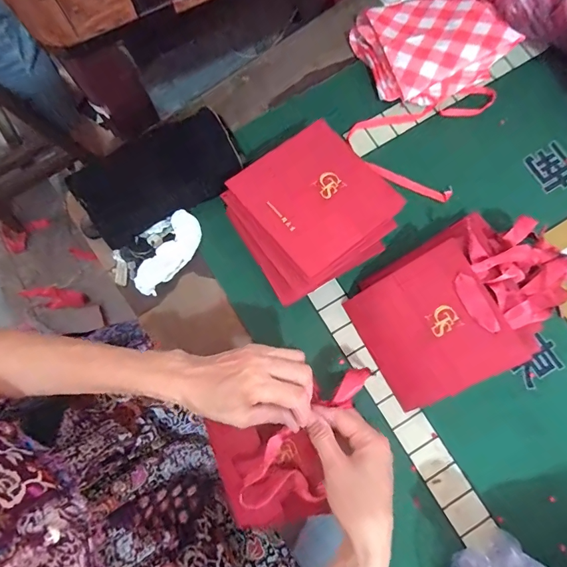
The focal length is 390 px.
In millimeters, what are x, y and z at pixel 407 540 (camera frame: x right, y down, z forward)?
(128, 266, 400)

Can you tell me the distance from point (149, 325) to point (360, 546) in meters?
0.316

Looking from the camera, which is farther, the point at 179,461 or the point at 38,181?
the point at 38,181

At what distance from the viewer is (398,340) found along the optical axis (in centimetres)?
42.9

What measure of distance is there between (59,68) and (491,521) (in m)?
1.010

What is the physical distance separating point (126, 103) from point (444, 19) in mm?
435

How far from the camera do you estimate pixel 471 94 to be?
51.3 cm

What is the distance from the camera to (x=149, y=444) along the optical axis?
468 mm

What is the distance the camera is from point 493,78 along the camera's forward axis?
520 millimetres

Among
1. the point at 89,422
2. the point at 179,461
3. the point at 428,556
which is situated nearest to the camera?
the point at 428,556

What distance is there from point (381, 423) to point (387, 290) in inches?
5.92

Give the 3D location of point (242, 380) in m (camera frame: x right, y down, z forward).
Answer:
(-0.034, 0.082, 0.327)

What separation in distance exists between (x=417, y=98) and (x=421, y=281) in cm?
24.8

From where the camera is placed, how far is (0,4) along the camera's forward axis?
0.611 m

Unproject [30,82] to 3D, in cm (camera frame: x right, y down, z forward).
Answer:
(-51.7, -40.9, 79.9)

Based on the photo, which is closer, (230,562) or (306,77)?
(230,562)

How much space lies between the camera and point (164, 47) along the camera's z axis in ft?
1.636

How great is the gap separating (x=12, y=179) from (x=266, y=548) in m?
0.925

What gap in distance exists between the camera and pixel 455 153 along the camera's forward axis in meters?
0.536

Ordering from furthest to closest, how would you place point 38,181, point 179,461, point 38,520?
point 38,181, point 179,461, point 38,520

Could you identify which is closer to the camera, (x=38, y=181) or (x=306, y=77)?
(x=306, y=77)

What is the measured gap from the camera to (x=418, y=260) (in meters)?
0.420

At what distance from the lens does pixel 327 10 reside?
1.786ft
